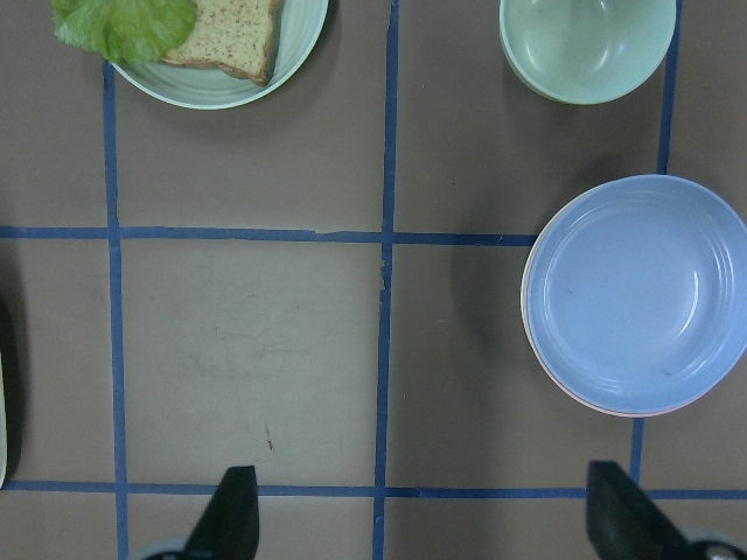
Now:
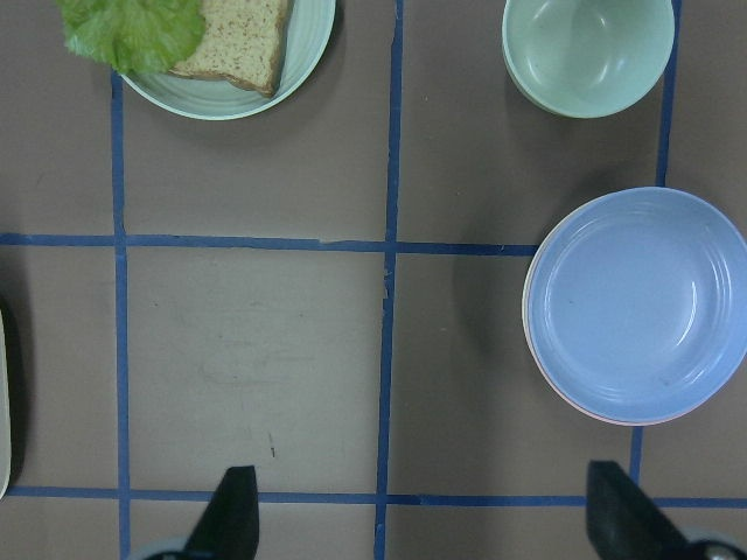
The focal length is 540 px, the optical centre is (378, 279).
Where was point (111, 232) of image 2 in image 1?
[104, 224]
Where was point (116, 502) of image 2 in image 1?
[113, 496]
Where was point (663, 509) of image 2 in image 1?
[664, 506]
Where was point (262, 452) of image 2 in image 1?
[259, 445]
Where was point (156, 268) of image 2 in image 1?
[151, 261]
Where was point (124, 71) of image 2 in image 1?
[115, 60]
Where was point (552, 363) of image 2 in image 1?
[552, 354]
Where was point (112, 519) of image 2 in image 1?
[110, 513]
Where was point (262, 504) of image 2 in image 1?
[260, 500]
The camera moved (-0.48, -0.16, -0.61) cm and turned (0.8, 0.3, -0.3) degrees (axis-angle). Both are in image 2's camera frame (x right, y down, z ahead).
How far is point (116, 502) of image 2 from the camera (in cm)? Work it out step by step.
Same point in image 1: (113, 496)
Lens distortion: small
Without the rotation = (113, 496) rotated by (-0.8, -0.3, 0.3) degrees = (107, 504)
Parallax in x = 107 - 116 = -9 px, too small to triangulate
Depth ≈ 51.5 cm
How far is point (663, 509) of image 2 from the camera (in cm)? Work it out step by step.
Same point in image 1: (664, 506)
Lens distortion: small
Without the rotation = (664, 506) rotated by (-0.8, -0.3, 0.3) degrees = (661, 516)
Parallax in y = 516 - 509 = 7 px, too small to triangulate
Depth ≈ 52.6 cm
